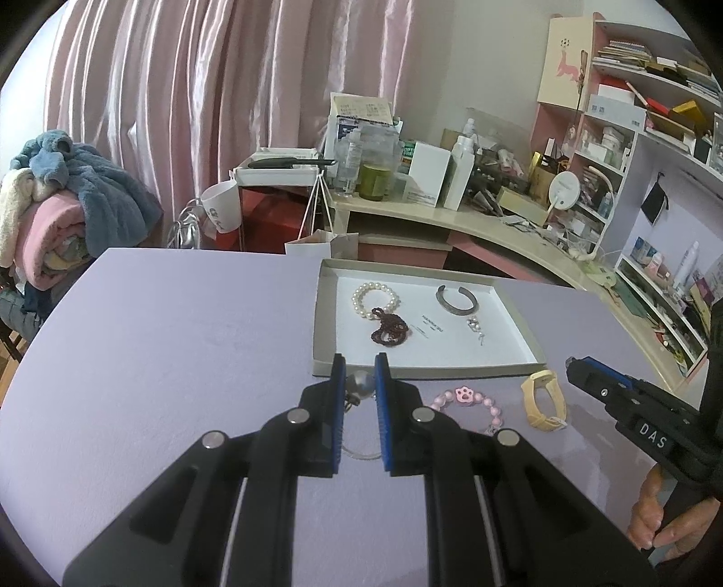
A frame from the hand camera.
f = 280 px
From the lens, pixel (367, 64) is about 0.765 m away.
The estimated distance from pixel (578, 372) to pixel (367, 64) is 1.106 m.
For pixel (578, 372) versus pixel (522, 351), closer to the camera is pixel (578, 372).
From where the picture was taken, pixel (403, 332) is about 0.338 m away.
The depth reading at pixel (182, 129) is 0.715 m.
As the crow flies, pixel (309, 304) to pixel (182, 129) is 0.909 m.
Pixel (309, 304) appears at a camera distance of 0.360 m.
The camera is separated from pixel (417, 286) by 0.430 m.
